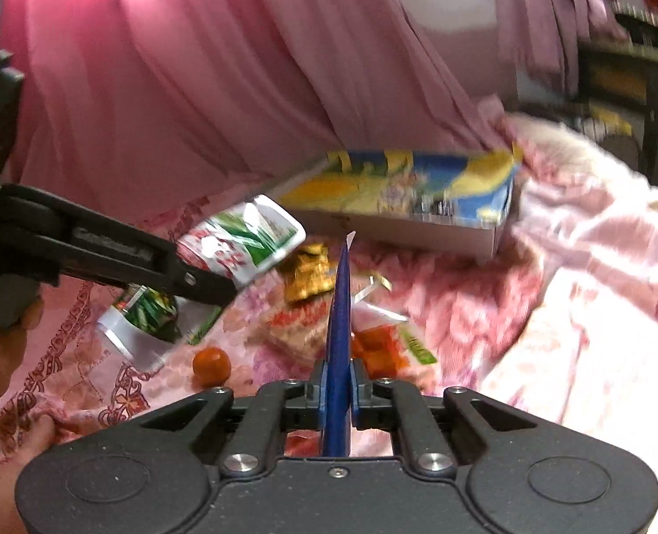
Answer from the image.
Operator: Depth to the point at column 197, row 289, please. Use a full sentence.
Robot: The distance from the camera to the point at column 197, row 289 is 14.8 cm.
Operator: How far back is the point at column 285, row 29 relative to the point at column 357, row 408, as seen by the camera? Use a full sentence.
Robot: Seen from the camera, the point at column 285, row 29 lies further off than the point at column 357, row 408 by about 45.3 cm.
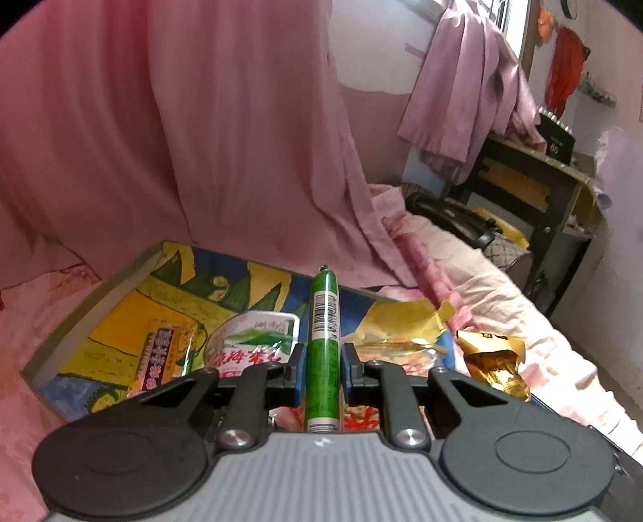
Operator: Depth to the point at column 441, row 388, please. Use a full sentence.
Robot: The distance from the camera to the point at column 441, row 388 is 8.1 cm.
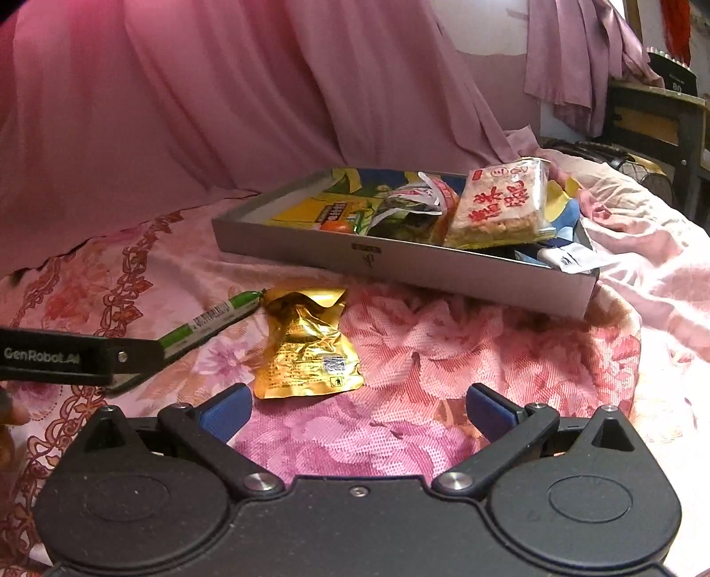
Operator: Depth to the point at column 110, row 397, please. Use a full sentence.
Robot: The distance from the camera to the point at column 110, row 397 is 17.7 cm.
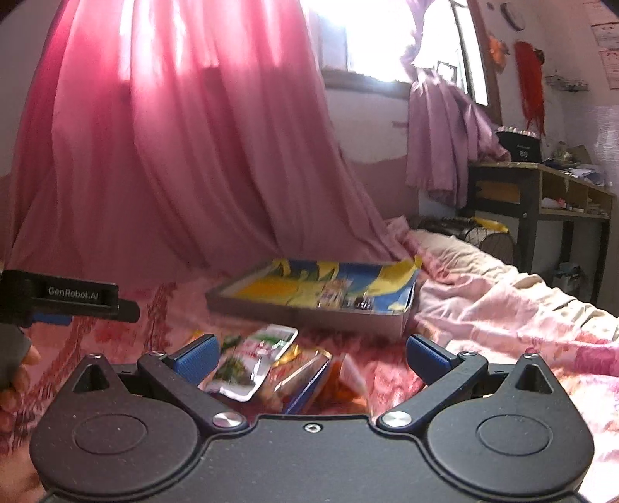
Operator: Depth to the point at column 144, row 380, please. Use a full sentence.
Robot: The distance from the camera to the point at column 144, row 380 is 7.7 cm.
